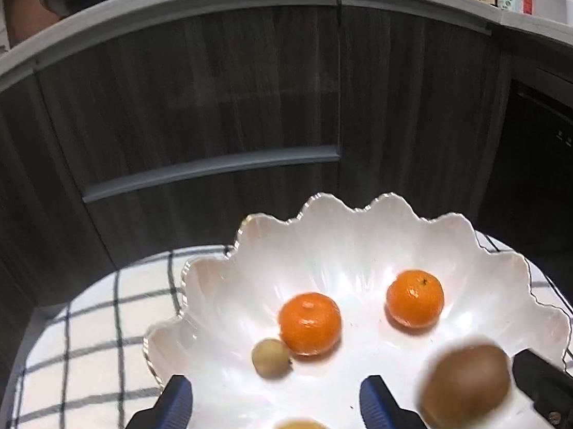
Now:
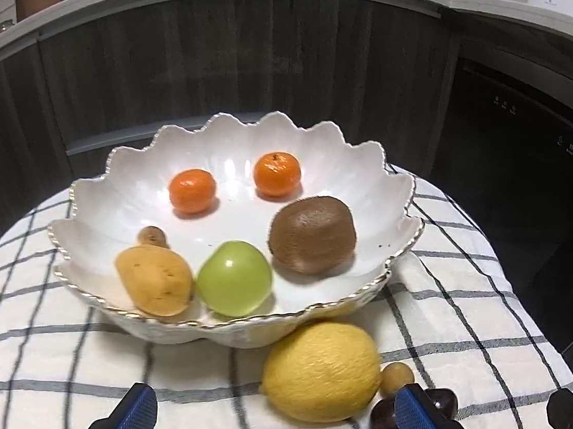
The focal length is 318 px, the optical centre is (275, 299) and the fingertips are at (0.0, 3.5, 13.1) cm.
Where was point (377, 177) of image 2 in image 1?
[522, 301]
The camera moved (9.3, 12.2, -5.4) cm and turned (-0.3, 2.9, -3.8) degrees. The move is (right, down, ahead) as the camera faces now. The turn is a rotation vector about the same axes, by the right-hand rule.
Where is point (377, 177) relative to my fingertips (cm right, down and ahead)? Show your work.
In image 1: (522, 301)
Lens distortion: too large to triangulate
Depth ~ 25.6 cm
Right of the camera ~ 9.0 cm
Down from the camera ~ -10.8 cm
Offset = (right, down, depth) - fingertips = (9.0, -10.8, 25.6) - (0.0, 3.5, 13.1) = (9.0, -14.3, 12.5) cm
Would the fingertips close on that exact spot? no
